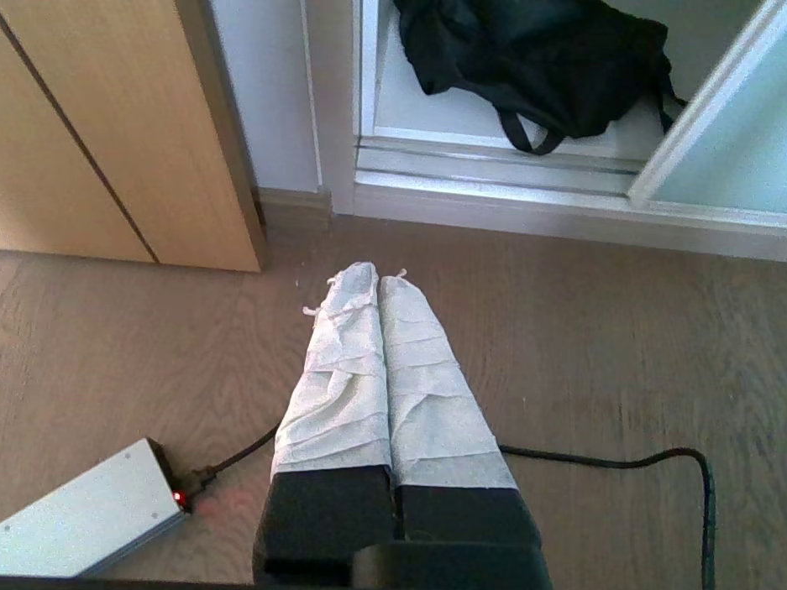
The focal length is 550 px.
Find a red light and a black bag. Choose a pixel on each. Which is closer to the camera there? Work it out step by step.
Red light: pixel (178, 496), depth: about 64.5 cm
Black bag: pixel (530, 59), depth: about 77.7 cm
Compare the depths: 64.5 < 77.7
Closer: red light
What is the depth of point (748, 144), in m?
0.633
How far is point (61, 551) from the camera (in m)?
0.618
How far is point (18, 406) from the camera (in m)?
0.752
